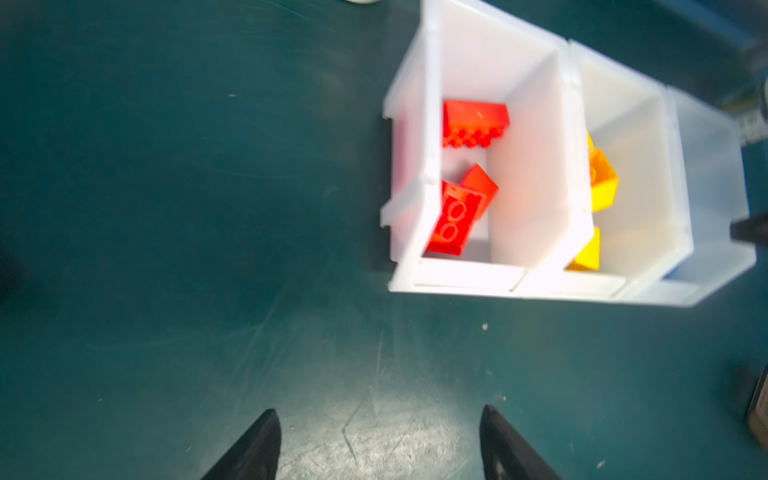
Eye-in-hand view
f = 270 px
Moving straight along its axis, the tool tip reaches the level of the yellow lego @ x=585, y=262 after 154 millimeters.
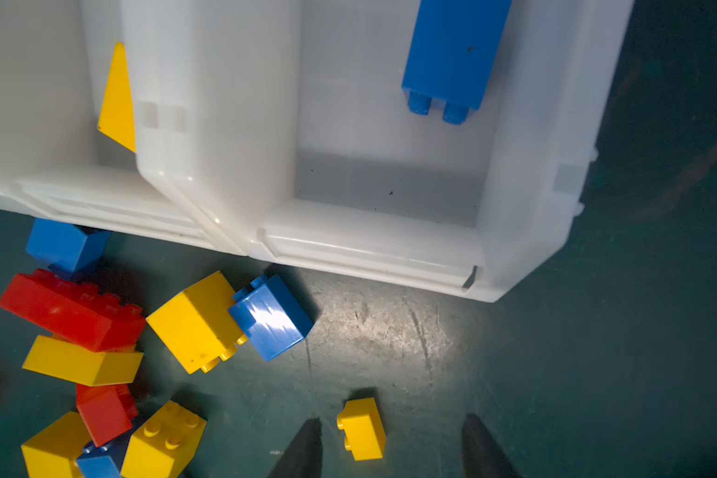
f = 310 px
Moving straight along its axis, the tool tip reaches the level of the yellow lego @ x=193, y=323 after 79 millimeters.
